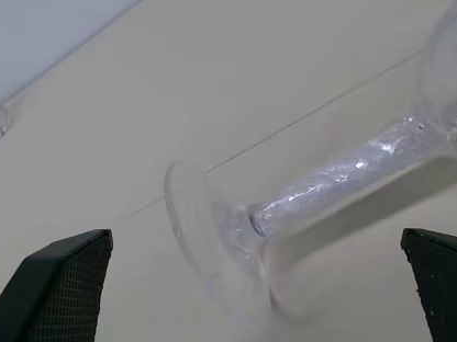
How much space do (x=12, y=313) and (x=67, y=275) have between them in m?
0.01

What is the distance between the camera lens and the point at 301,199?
0.605ft

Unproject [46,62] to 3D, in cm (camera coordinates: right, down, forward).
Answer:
(-25.3, -15.1, 60.3)

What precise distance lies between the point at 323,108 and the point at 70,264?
0.21 metres

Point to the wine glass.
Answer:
(384, 158)

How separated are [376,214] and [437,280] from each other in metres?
0.10

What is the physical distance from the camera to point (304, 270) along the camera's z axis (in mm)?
189

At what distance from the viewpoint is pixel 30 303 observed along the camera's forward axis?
62mm

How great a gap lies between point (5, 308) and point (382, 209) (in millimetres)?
156

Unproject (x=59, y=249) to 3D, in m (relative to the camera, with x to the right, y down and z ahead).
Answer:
(-0.031, 0.015, 0.079)

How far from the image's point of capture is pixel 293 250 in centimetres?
19.7

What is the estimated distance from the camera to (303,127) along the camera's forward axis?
0.26 meters

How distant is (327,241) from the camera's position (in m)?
0.19

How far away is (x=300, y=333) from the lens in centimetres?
17.4

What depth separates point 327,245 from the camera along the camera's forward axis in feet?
0.62
